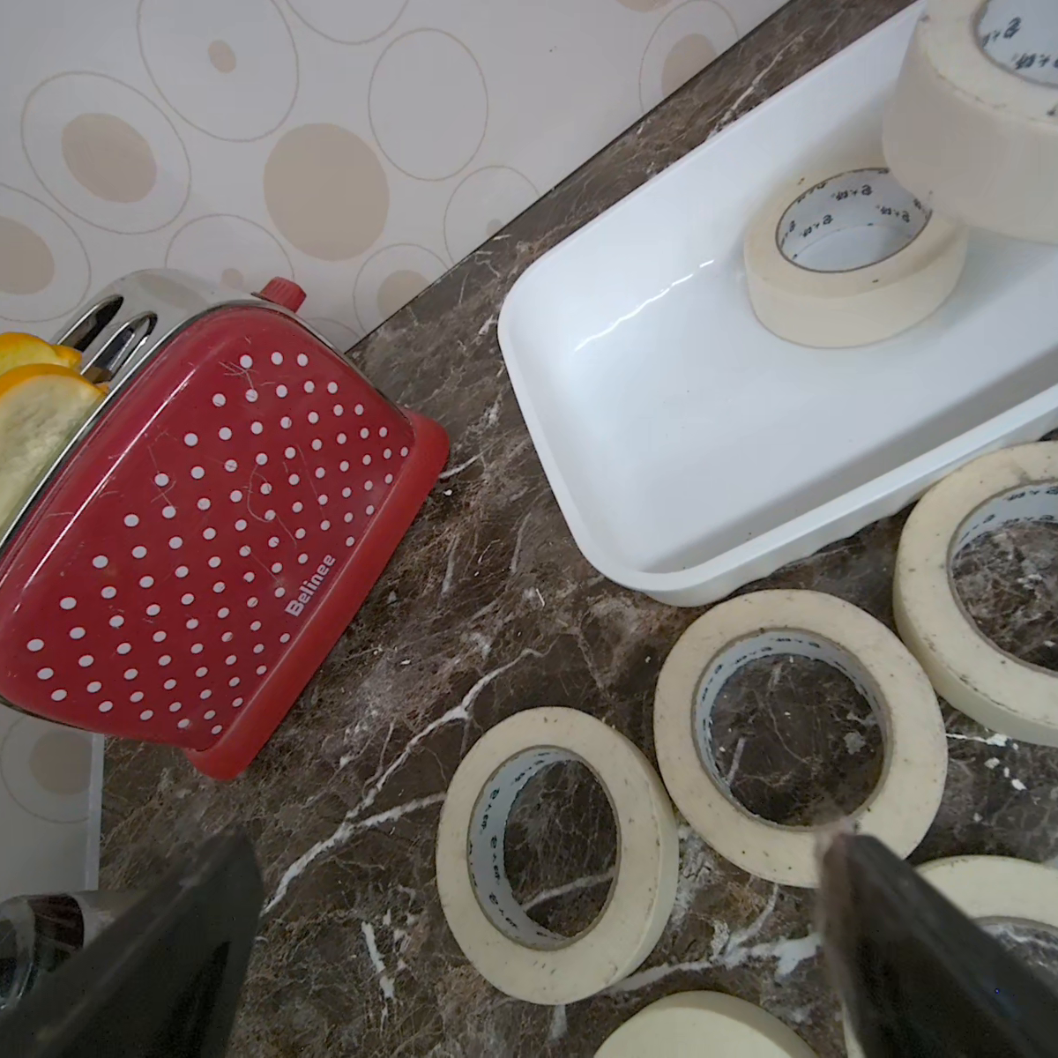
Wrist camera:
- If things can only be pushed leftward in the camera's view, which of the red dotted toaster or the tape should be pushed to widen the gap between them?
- the red dotted toaster
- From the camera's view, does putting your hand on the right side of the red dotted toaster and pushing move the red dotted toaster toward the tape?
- no
